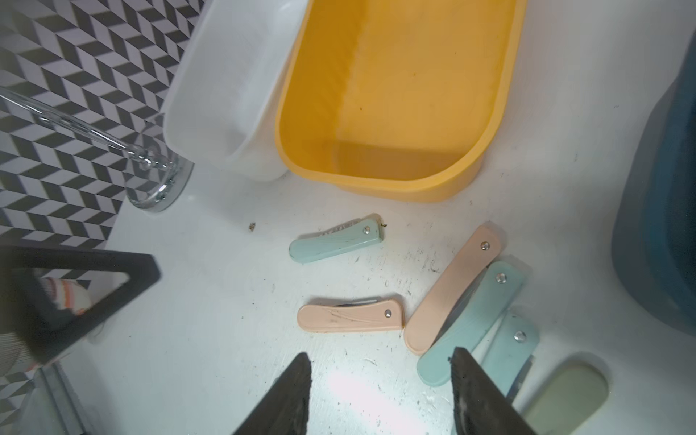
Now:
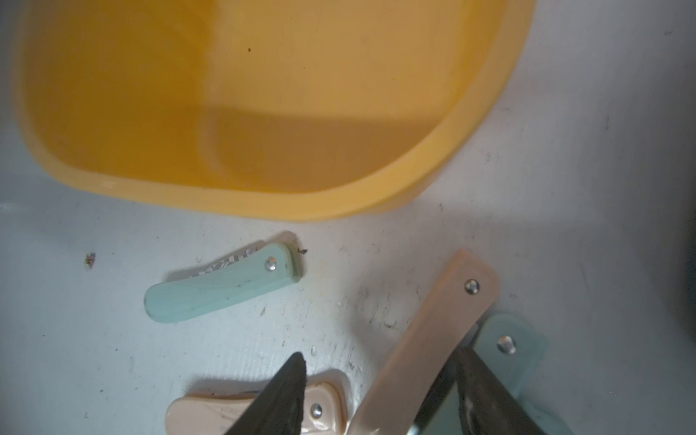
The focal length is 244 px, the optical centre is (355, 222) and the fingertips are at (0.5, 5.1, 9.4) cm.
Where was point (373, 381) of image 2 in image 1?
[421, 300]
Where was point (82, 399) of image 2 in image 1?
[241, 307]
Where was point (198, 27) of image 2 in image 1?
[335, 96]
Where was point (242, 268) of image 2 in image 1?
[349, 231]
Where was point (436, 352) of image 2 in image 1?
[460, 283]
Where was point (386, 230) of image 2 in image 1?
[436, 214]
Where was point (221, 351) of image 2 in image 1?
[329, 282]
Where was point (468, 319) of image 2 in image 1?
[481, 264]
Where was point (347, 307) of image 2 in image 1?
[409, 259]
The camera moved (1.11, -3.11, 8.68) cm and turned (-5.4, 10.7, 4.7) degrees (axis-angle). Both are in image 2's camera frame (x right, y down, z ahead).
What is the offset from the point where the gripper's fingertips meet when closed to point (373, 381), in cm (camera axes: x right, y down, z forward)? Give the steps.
In image 1: (421, 300)
Lens distortion: small
With the camera's turn undone = (421, 300) rotated by (5.4, -10.7, -4.7) degrees = (378, 270)
Disparity in y = 270 − 381 = -111 px
Pixels from centre = 270 − 222 = 48 px
Depth = (focal length × move down − pixels from centre × move ahead) / disparity = (244 × (-3.11) − 48 × 8.68) / (-111) = (-758.84 − 416.64) / (-111) = -1175.48 / (-111) = 10.6 cm
Right of the camera ≈ 0.8 cm
Down from the camera ≈ 6.4 cm
Offset = (right, down, depth) − fingertips = (0.8, 6.4, 10.6) − (0.5, 5.1, 9.4) = (0.3, 1.3, 1.2) cm
Between the fingers? maybe
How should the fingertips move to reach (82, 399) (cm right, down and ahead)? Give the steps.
In image 1: (241, 307)
Lens distortion: small
With the camera's turn undone = (241, 307) rotated by (5.4, -10.7, -4.7) degrees = (192, 301)
Disparity in x = 192 − 82 = 110 px
Pixels from centre = 192 − 355 = -163 px
Depth = (focal length × move right − pixels from centre × move ahead) / disparity = (244 × 1.11 − (-163) × 8.68) / 110 = (270.84 − (-1414.84)) / 110 = 1685.68 / 110 = 15.3 cm
Right of the camera ≈ -17.2 cm
Down from the camera ≈ 10.3 cm
Offset = (right, down, depth) − fingertips = (-17.2, 10.3, 15.3) − (0.5, 5.1, 9.4) = (-17.7, 5.2, 5.9) cm
Between the fingers? no
